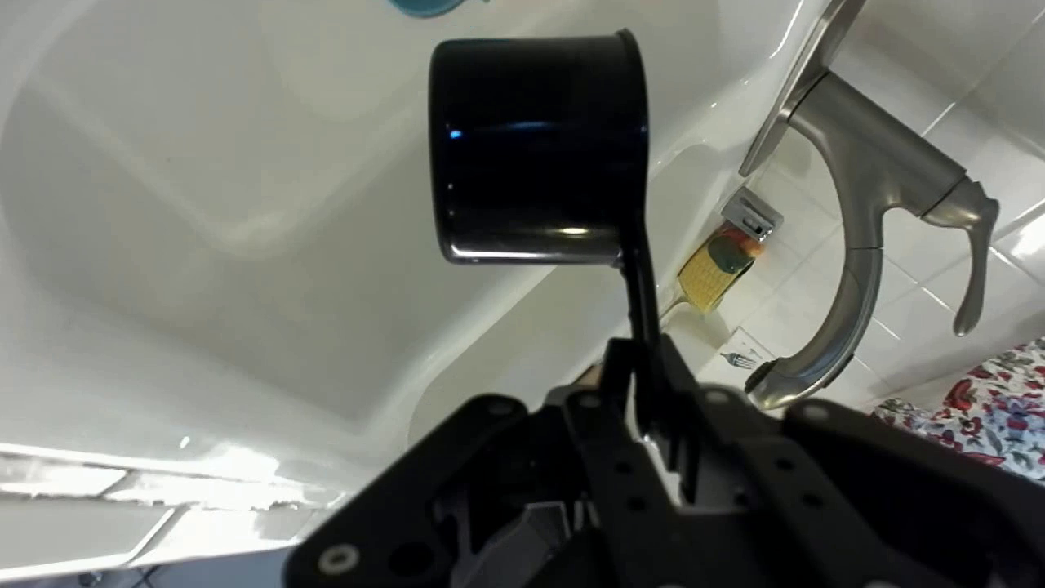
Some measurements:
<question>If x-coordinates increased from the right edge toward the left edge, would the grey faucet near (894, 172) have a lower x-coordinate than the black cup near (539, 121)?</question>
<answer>yes</answer>
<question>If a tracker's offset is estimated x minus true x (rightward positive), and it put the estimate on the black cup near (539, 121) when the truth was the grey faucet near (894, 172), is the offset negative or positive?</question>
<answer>negative</answer>
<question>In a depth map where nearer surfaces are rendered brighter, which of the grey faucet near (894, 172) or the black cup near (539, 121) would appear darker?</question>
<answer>the grey faucet</answer>
